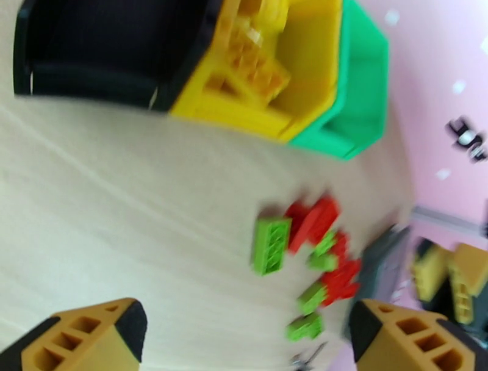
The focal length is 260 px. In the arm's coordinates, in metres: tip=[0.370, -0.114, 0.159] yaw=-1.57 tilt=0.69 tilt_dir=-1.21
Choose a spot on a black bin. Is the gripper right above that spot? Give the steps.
Black bin: pixel (92, 80)
Spot straight below the gripper: (139, 211)
Offset right in the picture ≈ -0.039 m
Offset up in the picture ≈ 0.103 m
Picture right, in the arm's axes = (cos(yaw), sin(yaw)) = (cos(-1.57), sin(-1.57)) = (0.001, -1.000)
Picture up, in the arm's axes = (-sin(yaw), cos(yaw)) = (1.000, 0.001)
Move = offset right × picture right + offset up × picture up = -0.039 × (0.001, -1.000) + 0.103 × (1.000, 0.001) = (0.103, 0.039) m
Goal = tip + move = (0.370, -0.114) + (0.103, 0.039) = (0.473, -0.075) m
Length of the move = √(0.103² + 0.039²) = 0.110 m
Lined up (within 0.02 m)? 0.110 ≥ 0.02, so no
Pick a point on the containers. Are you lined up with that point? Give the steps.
Containers: pixel (244, 113)
Spot straight below the gripper: (139, 211)
Offset right in the picture ≈ 0.076 m
Offset up in the picture ≈ 0.079 m
Picture right, in the arm's axes = (cos(yaw), sin(yaw)) = (cos(-1.57), sin(-1.57)) = (0.001, -1.000)
Picture up, in the arm's axes = (-sin(yaw), cos(yaw)) = (1.000, 0.001)
Move = offset right × picture right + offset up × picture up = 0.076 × (0.001, -1.000) + 0.079 × (1.000, 0.001) = (0.079, -0.076) m
Goal = tip + move = (0.370, -0.114) + (0.079, -0.076) = (0.449, -0.190) m
Length of the move = √(0.079² + (-0.076)²) = 0.110 m
Lined up (within 0.02 m)? 0.110 ≥ 0.02, so no
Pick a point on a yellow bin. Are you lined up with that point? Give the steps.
Yellow bin: pixel (318, 61)
Spot straight below the gripper: (139, 211)
Offset right in the picture ≈ 0.143 m
Offset up in the picture ≈ 0.133 m
Picture right, in the arm's axes = (cos(yaw), sin(yaw)) = (cos(-1.57), sin(-1.57)) = (0.001, -1.000)
Picture up, in the arm's axes = (-sin(yaw), cos(yaw)) = (1.000, 0.001)
Move = offset right × picture right + offset up × picture up = 0.143 × (0.001, -1.000) + 0.133 × (1.000, 0.001) = (0.133, -0.143) m
Goal = tip + move = (0.370, -0.114) + (0.133, -0.143) = (0.503, -0.257) m
Length of the move = √(0.133² + (-0.143)²) = 0.195 m
Lined up (within 0.02 m)? 0.195 ≥ 0.02, so no
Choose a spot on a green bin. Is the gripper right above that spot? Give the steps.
Green bin: pixel (366, 73)
Spot straight below the gripper: (139, 211)
Offset right in the picture ≈ 0.270 m
Offset up in the picture ≈ 0.150 m
Picture right, in the arm's axes = (cos(yaw), sin(yaw)) = (cos(-1.57), sin(-1.57)) = (0.001, -1.000)
Picture up, in the arm's axes = (-sin(yaw), cos(yaw)) = (1.000, 0.001)
Move = offset right × picture right + offset up × picture up = 0.270 × (0.001, -1.000) + 0.150 × (1.000, 0.001) = (0.150, -0.270) m
Goal = tip + move = (0.370, -0.114) + (0.150, -0.270) = (0.520, -0.384) m
Length of the move = √(0.150² + (-0.270)²) = 0.309 m
Lined up (within 0.02 m)? 0.309 ≥ 0.02, so no
